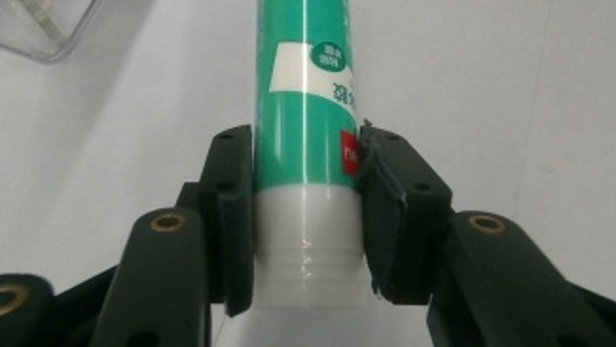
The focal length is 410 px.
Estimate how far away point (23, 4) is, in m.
0.14
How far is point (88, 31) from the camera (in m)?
0.17
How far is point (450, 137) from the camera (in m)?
0.17
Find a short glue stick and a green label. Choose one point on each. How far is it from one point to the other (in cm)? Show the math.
Short glue stick: at (308, 241), depth ≈ 7.8 cm
Green label: at (306, 150), depth ≈ 8.2 cm
Offset in the image plane ≈ 1.8 cm
Depth offset = 8.2 - 7.8 = 0.4 cm
Distance = √(offset in the image plane² + depth offset²) = √(1.8² + 0.4²) = 1.8 cm
